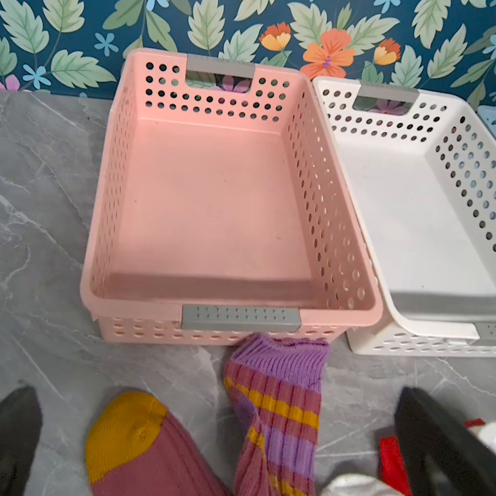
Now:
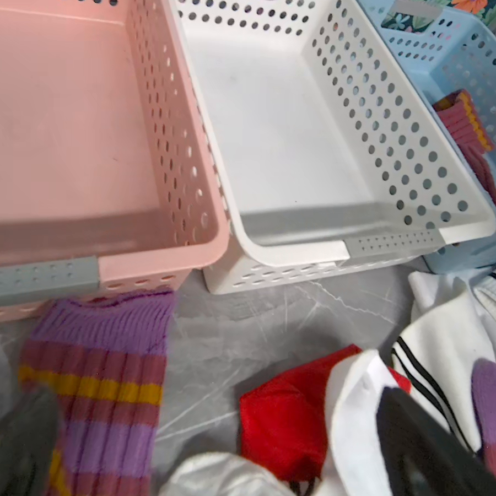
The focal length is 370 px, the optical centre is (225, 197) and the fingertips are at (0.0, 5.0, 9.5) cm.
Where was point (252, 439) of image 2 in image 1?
[391, 475]
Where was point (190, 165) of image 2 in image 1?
[348, 250]
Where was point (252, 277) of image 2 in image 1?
[392, 343]
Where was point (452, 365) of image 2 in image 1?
out of view
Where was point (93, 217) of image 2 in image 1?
[265, 280]
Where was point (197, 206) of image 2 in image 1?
[353, 282]
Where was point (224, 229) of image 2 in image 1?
[379, 300]
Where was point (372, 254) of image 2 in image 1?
out of view
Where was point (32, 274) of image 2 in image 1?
[263, 313]
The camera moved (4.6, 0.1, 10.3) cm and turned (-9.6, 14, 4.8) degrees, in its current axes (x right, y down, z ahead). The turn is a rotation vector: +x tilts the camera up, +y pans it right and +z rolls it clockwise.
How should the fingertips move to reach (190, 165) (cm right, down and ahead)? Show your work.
Match in image 1: (348, 250)
Lens distortion: small
With the camera's turn undone = (348, 250) rotated by (9.6, -14, -4.8) degrees = (254, 180)
Shift in x = 254 - 190 = 64 px
Pixels from centre = 254 - 225 = 29 px
Depth = (focal length * move right - pixels from centre * move ahead) / shift = (370 * 4.6 - 29 * 10.3) / 64 = (1702 - 298.7) / 64 = 1403.3 / 64 = 21.9 cm
Right of the camera = (x - centre x) * depth / focal length = (190 - 225) * 21.9 / 370 = -2.1 cm
Down from the camera = (y - centre y) * depth / focal length = (165 - 197) * 21.9 / 370 = -1.9 cm
From the fingertips = (right, down, depth) - fingertips = (-2.1, -1.9, 21.9) - (0.0, 5.0, 9.5) = (-2.1, -6.9, 12.4) cm
Would the fingertips close on that exact spot? no
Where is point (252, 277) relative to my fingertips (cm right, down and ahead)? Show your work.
Match in image 1: (392, 343)
Lens distortion: small
With the camera's turn undone = (392, 343) rotated by (9.6, -14, -4.8) degrees = (295, 258)
Shift in x = 295 - 252 = 43 px
Pixels from centre = 295 - 225 = 70 px
Depth = (focal length * move right - pixels from centre * move ahead) / shift = (370 * 4.6 - 70 * 10.3) / 43 = (1702 - 721) / 43 = 981 / 43 = 22.8 cm
Right of the camera ~ 1.7 cm
Down from the camera ~ 4.6 cm
From the fingertips = (right, down, depth) - fingertips = (1.7, 4.6, 22.8) - (0.0, 5.0, 9.5) = (1.7, -0.4, 13.3) cm
Would the fingertips close on that exact spot? no
